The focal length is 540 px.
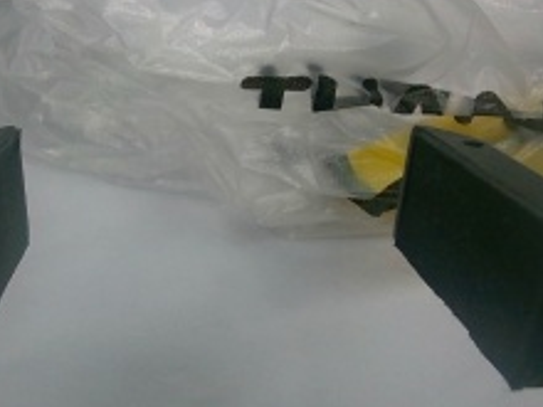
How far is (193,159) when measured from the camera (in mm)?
159

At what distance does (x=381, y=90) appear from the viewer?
15.6 centimetres

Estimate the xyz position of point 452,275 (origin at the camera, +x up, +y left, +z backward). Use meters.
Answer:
(-0.012, -0.030, -0.099)

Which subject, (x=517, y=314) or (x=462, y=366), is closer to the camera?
(x=517, y=314)

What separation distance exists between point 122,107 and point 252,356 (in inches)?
3.20

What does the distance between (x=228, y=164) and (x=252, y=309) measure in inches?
1.65

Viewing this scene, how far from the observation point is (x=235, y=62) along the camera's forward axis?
141 millimetres

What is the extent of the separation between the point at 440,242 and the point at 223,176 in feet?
0.224

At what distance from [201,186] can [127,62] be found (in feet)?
0.146

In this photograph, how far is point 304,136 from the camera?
5.92 inches

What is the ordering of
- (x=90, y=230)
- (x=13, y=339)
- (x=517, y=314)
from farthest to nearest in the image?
1. (x=90, y=230)
2. (x=13, y=339)
3. (x=517, y=314)

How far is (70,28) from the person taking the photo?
14.6 cm

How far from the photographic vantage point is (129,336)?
0.144 metres

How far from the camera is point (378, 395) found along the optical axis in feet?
0.478

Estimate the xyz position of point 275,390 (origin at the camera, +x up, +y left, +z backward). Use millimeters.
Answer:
(-48, 0, -142)

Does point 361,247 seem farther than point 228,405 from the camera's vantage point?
Yes

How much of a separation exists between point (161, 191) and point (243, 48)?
0.059 m

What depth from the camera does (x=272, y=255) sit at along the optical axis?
0.168m

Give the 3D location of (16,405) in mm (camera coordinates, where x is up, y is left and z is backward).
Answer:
(-50, 63, -127)

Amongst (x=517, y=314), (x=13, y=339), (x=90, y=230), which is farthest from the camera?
(x=90, y=230)

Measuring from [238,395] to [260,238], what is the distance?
0.050 m

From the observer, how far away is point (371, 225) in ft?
0.544
